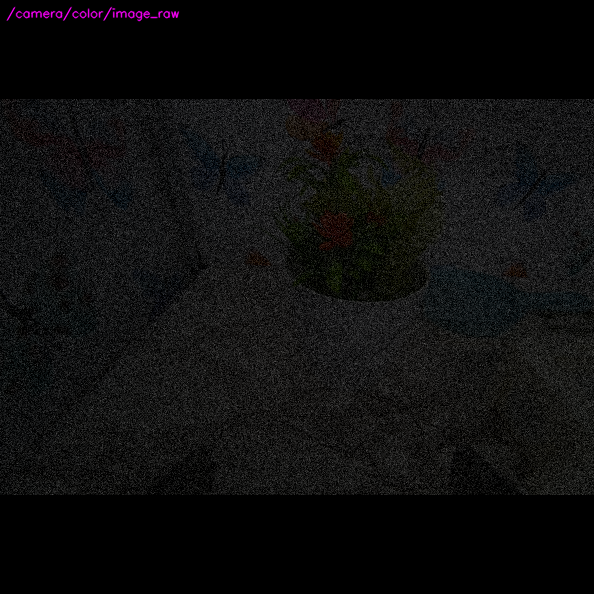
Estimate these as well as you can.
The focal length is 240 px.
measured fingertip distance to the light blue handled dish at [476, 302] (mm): 369
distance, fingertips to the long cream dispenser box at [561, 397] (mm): 175
